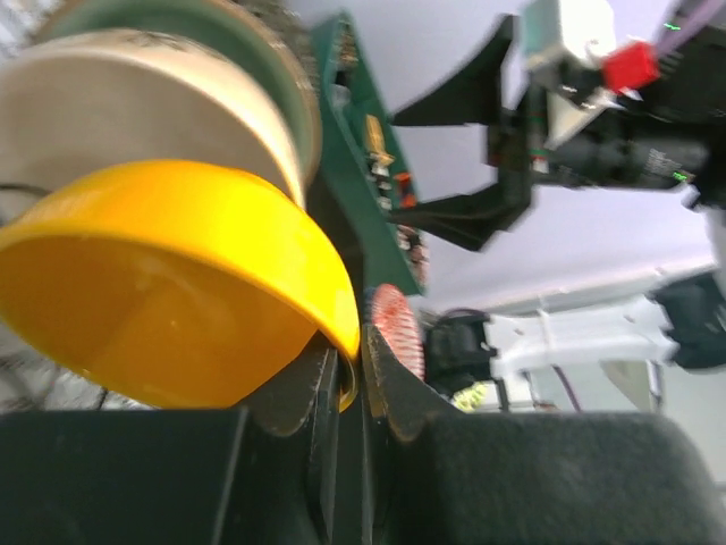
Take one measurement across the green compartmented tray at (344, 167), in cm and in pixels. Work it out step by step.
True size ≈ 32.3 cm
Edges: (312, 35), (414, 294)
Size in pixels = √((414 − 312)² + (294 − 35)²) = 278 px
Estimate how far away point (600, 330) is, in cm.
50.3
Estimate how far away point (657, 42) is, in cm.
25.7
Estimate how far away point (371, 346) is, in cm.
11.6
